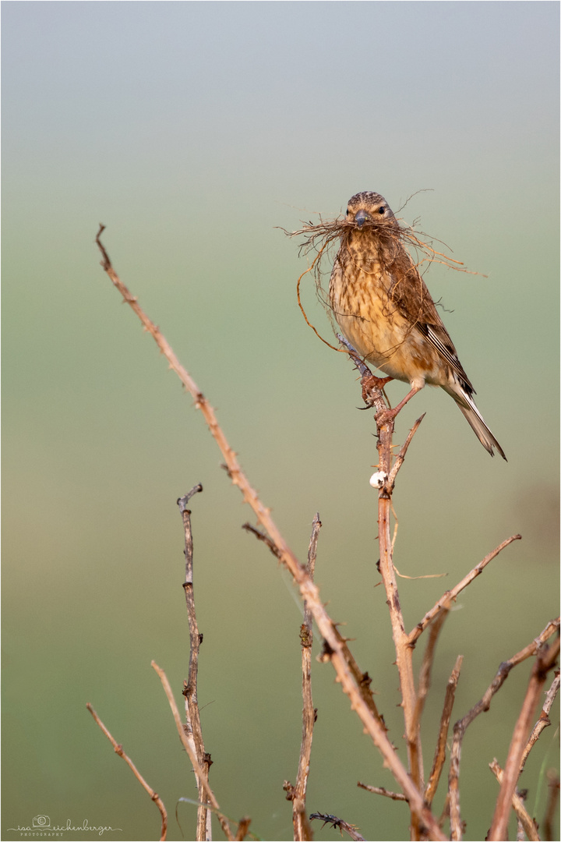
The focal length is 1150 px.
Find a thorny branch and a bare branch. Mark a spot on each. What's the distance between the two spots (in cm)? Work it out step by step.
Thorny branch: at (135, 773), depth ≈ 52.5 cm
Bare branch: at (443, 733), depth ≈ 48.7 cm
Gap in the image plane ≈ 13.9 cm
Depth gap = 52.5 - 48.7 = 3.8 cm
Distance = √(gap in the image plane² + depth gap²) = √(13.9² + 3.8²) = 14.4 cm
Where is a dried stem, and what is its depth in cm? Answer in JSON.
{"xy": [393, 582], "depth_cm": 52.4}
